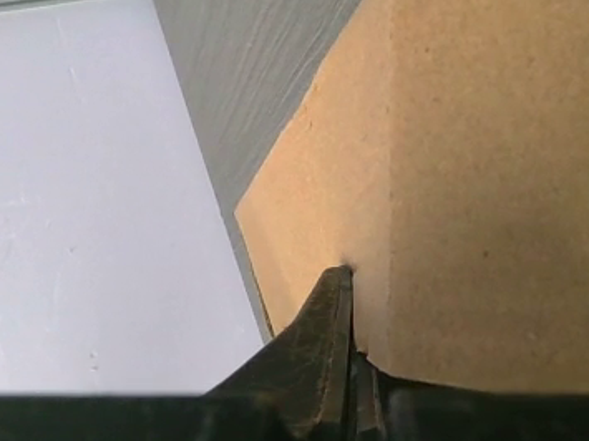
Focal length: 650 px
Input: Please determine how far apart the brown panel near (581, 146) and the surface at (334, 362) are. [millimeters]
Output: 45
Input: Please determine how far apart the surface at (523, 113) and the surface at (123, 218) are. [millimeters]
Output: 706
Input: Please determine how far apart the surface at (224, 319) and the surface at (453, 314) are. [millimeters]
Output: 688
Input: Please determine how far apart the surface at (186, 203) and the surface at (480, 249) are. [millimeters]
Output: 704
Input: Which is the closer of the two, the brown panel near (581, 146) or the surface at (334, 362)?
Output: brown panel near (581, 146)
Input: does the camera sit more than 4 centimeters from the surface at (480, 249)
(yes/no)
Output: Yes.
